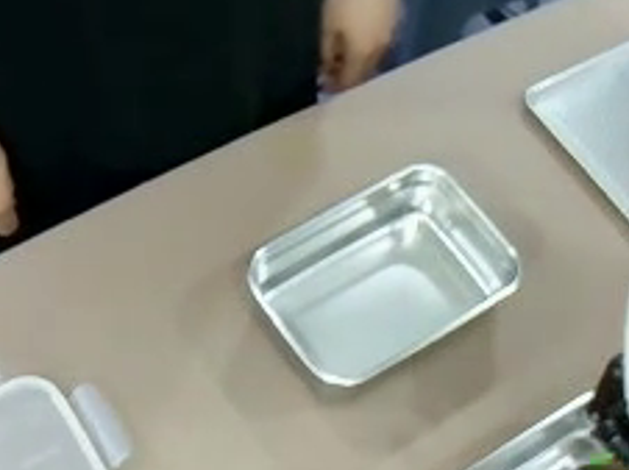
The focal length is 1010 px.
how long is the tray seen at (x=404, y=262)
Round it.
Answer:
About 7 inches, I think.
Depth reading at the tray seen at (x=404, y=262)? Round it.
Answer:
About 31 inches.
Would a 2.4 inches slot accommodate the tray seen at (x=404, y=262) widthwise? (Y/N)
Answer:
N
